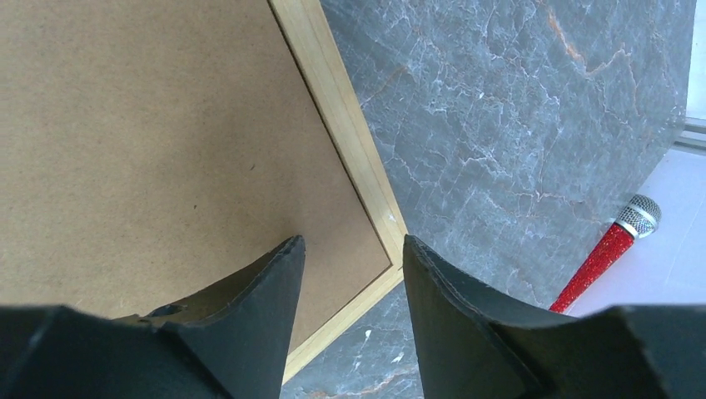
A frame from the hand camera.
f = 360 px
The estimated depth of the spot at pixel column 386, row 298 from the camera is 22 cm.
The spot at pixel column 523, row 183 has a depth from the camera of 26 cm.
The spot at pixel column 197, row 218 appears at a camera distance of 12 cm.
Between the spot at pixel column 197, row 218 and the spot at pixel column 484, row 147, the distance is 17 cm.
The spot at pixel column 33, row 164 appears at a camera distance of 9 cm.
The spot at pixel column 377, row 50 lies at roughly 15 cm from the camera.
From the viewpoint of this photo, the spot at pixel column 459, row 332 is 7 cm away.
